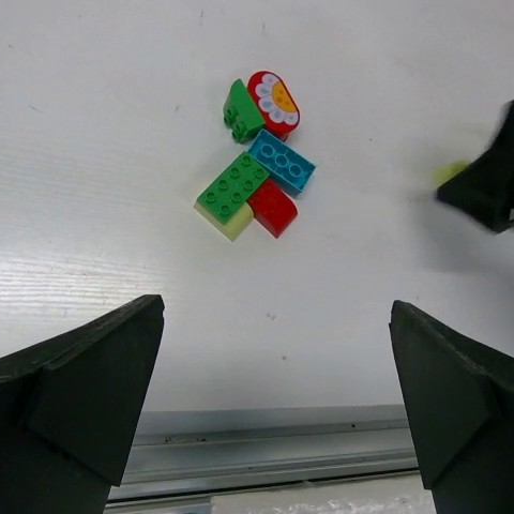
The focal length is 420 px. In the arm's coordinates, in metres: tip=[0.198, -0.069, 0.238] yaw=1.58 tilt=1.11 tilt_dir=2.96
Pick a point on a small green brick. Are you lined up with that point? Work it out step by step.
Small green brick: at (238, 182)
Where the gripper would land if lowered vertically: (188, 328)
Offset right in the picture ≈ 0.031 m
Offset up in the picture ≈ 0.125 m
Picture right, in the arm's axes = (cos(yaw), sin(yaw)) = (cos(1.58), sin(1.58)) = (-0.009, 1.000)
Picture up, in the arm's axes = (-sin(yaw), cos(yaw)) = (-1.000, -0.009)
Move = offset right × picture right + offset up × picture up = 0.031 × (-0.009, 1.000) + 0.125 × (-1.000, -0.009) = (-0.125, 0.030) m
New position = tip + move = (0.198, -0.069) + (-0.125, 0.030) = (0.073, -0.039) m
Length of the move = √((-0.125)² + 0.030²) = 0.129 m
Lined up (within 0.02 m)? 0.129 ≥ 0.02, so no
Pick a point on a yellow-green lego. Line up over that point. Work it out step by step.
Yellow-green lego: at (242, 216)
Where the gripper would land if lowered vertically: (188, 328)
Offset right in the picture ≈ 0.040 m
Offset up in the picture ≈ 0.099 m
Picture right, in the arm's axes = (cos(yaw), sin(yaw)) = (cos(1.58), sin(1.58)) = (-0.009, 1.000)
Picture up, in the arm's axes = (-sin(yaw), cos(yaw)) = (-1.000, -0.009)
Move = offset right × picture right + offset up × picture up = 0.040 × (-0.009, 1.000) + 0.099 × (-1.000, -0.009) = (-0.099, 0.039) m
New position = tip + move = (0.198, -0.069) + (-0.099, 0.039) = (0.099, -0.030) m
Length of the move = √((-0.099)² + 0.039²) = 0.106 m
Lined up already (within 0.02 m)? 0.106 ≥ 0.02, so no
